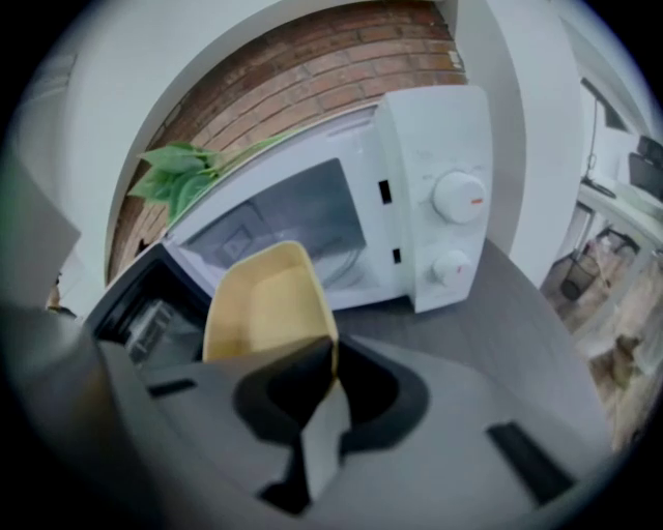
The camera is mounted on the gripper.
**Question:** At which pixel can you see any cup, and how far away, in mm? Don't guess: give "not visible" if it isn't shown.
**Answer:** not visible

**Question:** The point at (411,195) — depth, in mm? Digits only.
**Answer:** 107

**Question:** Locate any control knobs with one point. Don't guess: give "not visible" if it isn't shown.
**Answer:** (459,197)

